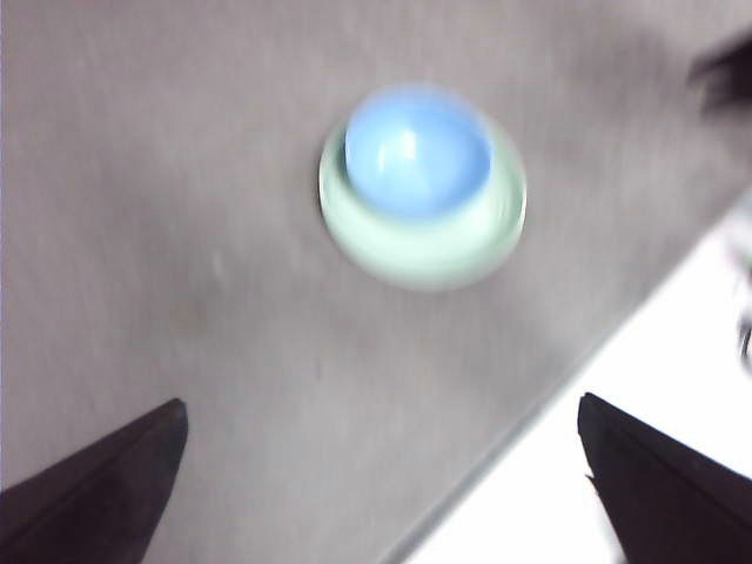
alignment offset from the gripper's centerline to the blue bowl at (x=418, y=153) (cm): 3 right and 0 up
lateral correction for the green plate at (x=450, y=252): right
remaining gripper advance to the blue bowl (cm): 45
